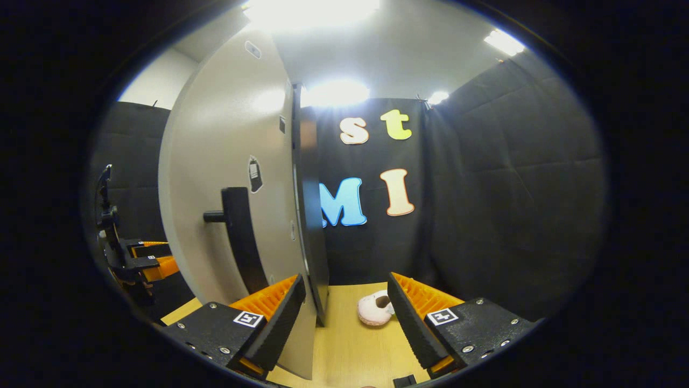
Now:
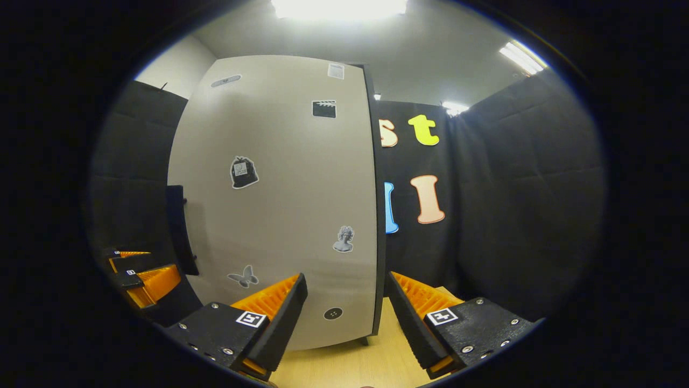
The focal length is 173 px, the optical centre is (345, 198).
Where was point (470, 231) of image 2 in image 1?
[441, 223]
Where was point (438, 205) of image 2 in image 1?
[408, 198]
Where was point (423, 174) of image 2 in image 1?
[393, 168]
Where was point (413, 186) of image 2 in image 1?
[382, 180]
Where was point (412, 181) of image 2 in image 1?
[382, 175]
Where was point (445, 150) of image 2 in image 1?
[418, 143]
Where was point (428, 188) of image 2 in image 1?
[397, 182]
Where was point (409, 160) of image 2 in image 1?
[379, 155]
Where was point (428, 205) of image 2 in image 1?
[397, 198]
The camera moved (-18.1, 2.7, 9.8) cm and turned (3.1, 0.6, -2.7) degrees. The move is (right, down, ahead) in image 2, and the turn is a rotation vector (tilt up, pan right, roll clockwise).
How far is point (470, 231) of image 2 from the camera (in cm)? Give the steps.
In image 1: (441, 223)
Lens distortion: too large to triangulate
Depth by eye ≈ 80.6 cm
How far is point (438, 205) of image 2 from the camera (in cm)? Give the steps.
In image 1: (408, 198)
Lens distortion: too large to triangulate
Depth by eye ≈ 93.5 cm
